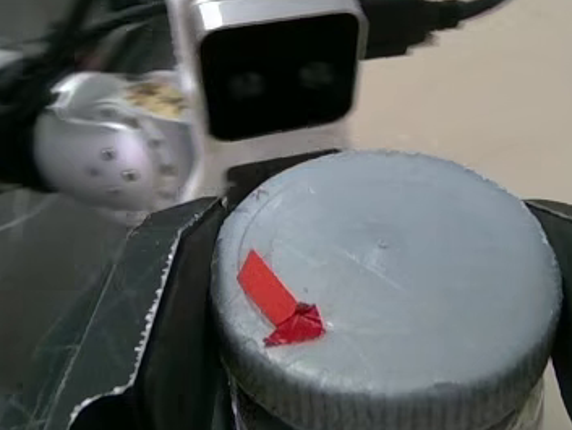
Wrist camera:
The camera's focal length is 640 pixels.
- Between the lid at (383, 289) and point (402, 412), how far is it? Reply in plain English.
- Estimated: 1.5 centimetres.
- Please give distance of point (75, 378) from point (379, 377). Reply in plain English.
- Straight line: 3.2 centimetres.
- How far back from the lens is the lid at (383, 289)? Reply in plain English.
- 8.1 centimetres.
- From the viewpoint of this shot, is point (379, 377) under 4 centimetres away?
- No.
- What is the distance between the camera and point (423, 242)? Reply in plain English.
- Approximately 8.6 centimetres.
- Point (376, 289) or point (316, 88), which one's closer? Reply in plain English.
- It looks like point (376, 289) is nearer.
